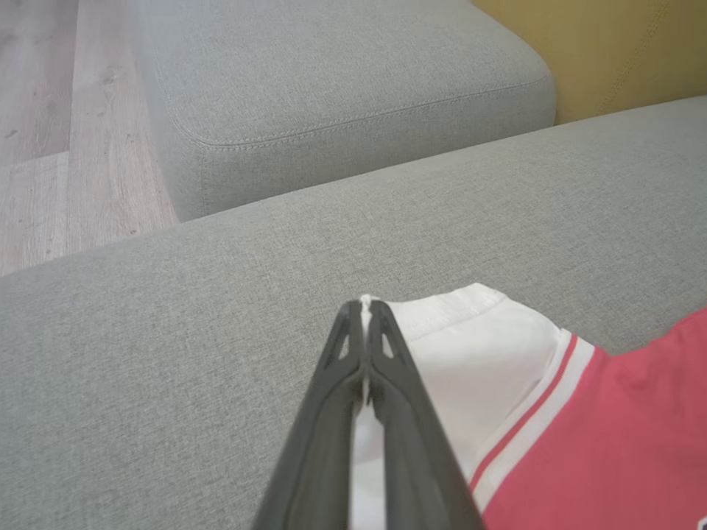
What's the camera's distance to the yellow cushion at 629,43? 18.8 inches
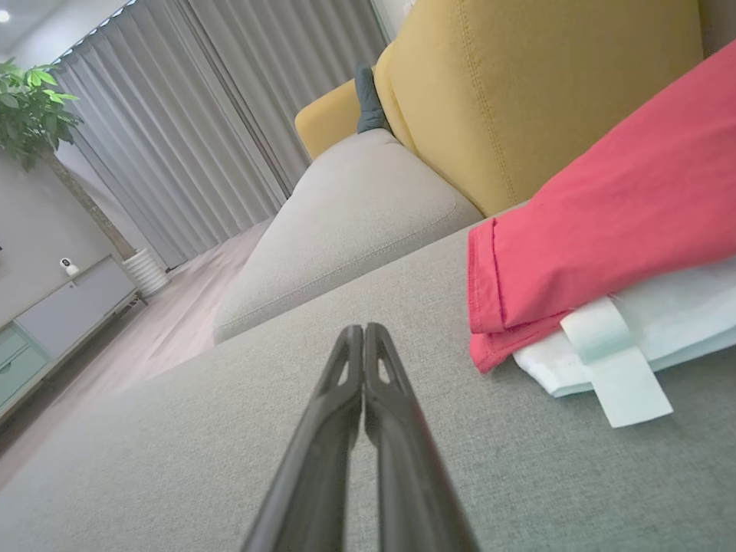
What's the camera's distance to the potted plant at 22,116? 106.9 inches
